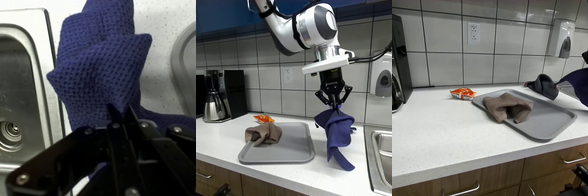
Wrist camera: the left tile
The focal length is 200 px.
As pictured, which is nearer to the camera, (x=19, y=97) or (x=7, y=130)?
(x=19, y=97)

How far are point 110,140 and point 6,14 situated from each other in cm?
32.6

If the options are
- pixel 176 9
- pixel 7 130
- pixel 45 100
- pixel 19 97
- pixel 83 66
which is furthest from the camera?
pixel 7 130

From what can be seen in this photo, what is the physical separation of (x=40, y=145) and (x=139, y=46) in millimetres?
513

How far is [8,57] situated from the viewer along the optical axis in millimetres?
490

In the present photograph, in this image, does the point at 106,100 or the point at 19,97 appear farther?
the point at 19,97

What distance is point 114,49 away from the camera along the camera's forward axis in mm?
140

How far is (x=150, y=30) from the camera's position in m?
0.318

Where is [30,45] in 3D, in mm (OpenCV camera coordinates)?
(-121, -95, 349)

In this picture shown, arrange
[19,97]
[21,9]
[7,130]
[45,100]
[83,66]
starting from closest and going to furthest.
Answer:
1. [83,66]
2. [21,9]
3. [45,100]
4. [19,97]
5. [7,130]

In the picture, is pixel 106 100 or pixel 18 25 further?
pixel 18 25

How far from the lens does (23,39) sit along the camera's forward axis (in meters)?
0.348

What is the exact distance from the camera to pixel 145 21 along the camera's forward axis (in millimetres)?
315

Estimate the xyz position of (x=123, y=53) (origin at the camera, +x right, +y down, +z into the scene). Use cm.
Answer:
(1.8, -3.1, 14.0)

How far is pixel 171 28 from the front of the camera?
0.314 m

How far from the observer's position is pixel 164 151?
3.77 inches

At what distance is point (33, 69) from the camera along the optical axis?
366 mm

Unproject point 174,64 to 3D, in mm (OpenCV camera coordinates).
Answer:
(117, -52, 316)

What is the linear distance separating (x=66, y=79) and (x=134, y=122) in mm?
55

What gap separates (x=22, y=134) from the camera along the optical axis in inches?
22.99

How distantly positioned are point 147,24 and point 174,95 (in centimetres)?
12.7

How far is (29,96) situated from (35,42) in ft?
0.719

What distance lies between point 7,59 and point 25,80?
0.230ft
